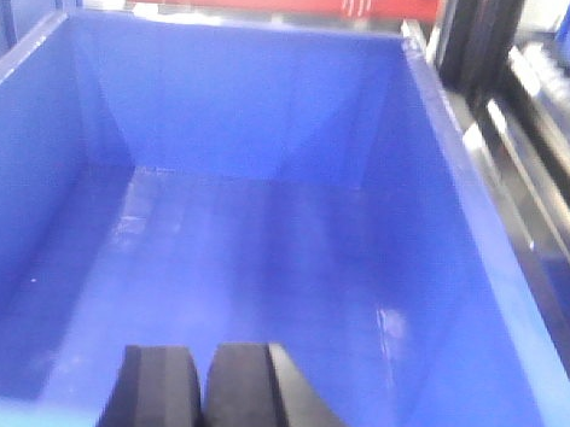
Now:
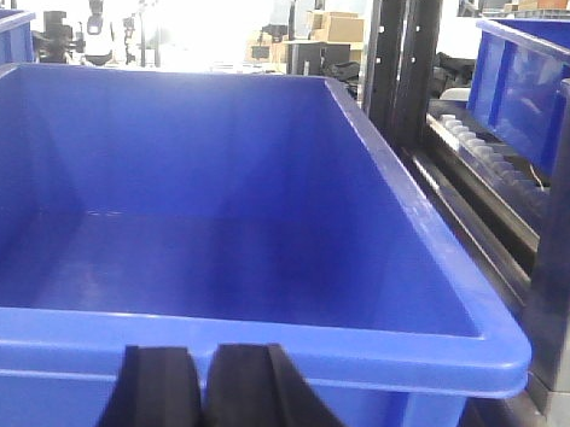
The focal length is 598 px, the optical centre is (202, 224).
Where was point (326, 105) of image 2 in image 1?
[400, 72]
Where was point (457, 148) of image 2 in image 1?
[537, 94]
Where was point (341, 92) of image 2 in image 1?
[417, 59]
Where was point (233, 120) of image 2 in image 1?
[295, 79]
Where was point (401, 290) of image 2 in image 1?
[470, 356]
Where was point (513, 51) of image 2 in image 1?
out of view
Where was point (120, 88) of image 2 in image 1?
[174, 42]
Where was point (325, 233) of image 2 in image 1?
[387, 221]
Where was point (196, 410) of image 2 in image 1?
on the gripper
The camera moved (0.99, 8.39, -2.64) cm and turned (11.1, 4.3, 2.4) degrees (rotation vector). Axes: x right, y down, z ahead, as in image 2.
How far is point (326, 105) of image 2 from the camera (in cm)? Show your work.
Same point in image 1: (400, 72)
Lens distortion: small
With the camera's turn undone = (400, 72) rotated by (-11.1, -4.3, -2.4) degrees = (342, 186)
Parallax in y = 186 - 105 = 81 px
Pixels from centre = 186 - 224 = -38 px
Depth = (focal length * move down - pixels from centre * move ahead) / parallax = (598 * 8.39 - (-38) * (-2.64)) / 81 = (5017.22 - 100.32) / 81 = 4916.9 / 81 = 60.7 cm
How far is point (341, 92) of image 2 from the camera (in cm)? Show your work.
Same point in image 1: (417, 59)
Lens distortion: small
With the camera's turn undone = (417, 59) rotated by (-11.1, -4.3, -2.4) degrees = (357, 174)
Parallax in y = 174 - 92 = 82 px
Pixels from centre = 174 - 224 = -50 px
Depth = (focal length * move down - pixels from centre * move ahead) / parallax = (598 * 8.39 - (-50) * (-2.64)) / 82 = (5017.22 - 132) / 82 = 4885.22 / 82 = 59.6 cm
